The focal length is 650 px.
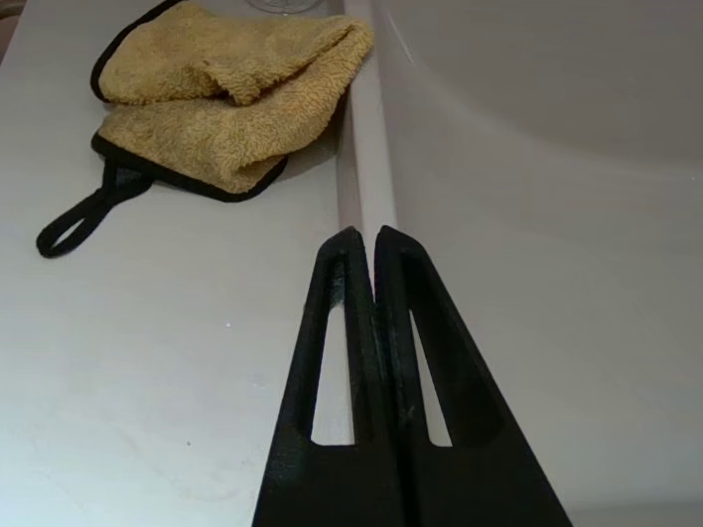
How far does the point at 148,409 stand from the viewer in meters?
0.275

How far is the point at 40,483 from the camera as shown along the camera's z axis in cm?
25.2

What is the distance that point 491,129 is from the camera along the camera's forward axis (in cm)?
45.9

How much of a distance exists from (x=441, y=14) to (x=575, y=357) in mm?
229

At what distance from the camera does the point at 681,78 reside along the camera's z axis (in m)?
0.451

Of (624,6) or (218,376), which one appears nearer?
(218,376)

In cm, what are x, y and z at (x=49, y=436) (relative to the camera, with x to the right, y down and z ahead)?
(-12.9, 7.4, 26.4)

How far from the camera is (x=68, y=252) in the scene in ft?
1.057

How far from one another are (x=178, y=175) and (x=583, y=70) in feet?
0.931

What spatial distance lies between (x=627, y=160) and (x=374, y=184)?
0.281 m

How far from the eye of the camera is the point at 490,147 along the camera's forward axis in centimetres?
45.5

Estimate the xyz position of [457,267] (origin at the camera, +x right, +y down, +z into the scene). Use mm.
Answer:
(62, 3, 386)

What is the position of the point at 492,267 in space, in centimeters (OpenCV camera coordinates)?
(8.5, 0.3, 39.6)

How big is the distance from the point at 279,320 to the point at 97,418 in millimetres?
93

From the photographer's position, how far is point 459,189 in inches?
16.91

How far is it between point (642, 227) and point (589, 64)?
116mm

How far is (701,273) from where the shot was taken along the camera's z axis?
1.379 ft

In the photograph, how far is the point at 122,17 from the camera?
0.452 metres

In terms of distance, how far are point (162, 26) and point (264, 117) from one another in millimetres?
114

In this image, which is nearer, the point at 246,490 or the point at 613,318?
the point at 246,490
